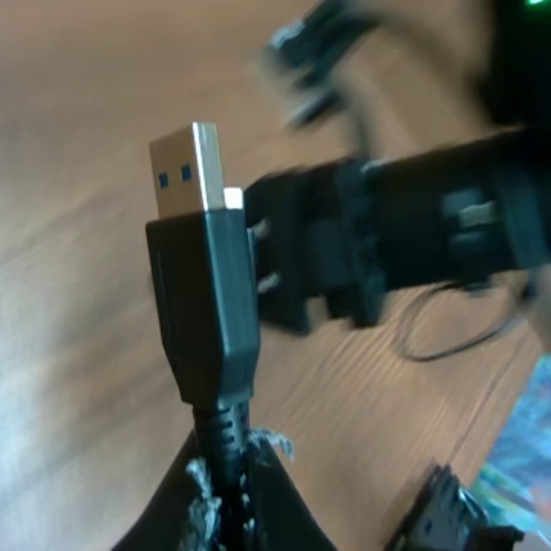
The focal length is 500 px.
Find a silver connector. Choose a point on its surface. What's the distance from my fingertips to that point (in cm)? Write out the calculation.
Where the fingertips would meet: pixel (230, 452), depth ~ 9.5 cm
Silver connector: pixel (184, 152), depth ~ 8.4 cm
Ahead = object depth - fingertip depth = 8.4 - 9.5 = -1.1 cm
Right of the fingertips ~ -0.8 cm
Down from the fingertips ~ -5.5 cm
Total distance = sqrt(ahead**2 + right**2 + down**2) = sqrt((-1.1)**2 + (-0.8)**2 + (-5.5)**2) = 5.7 cm
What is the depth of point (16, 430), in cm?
39.3
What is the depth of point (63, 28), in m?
0.56
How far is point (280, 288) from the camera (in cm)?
19.4
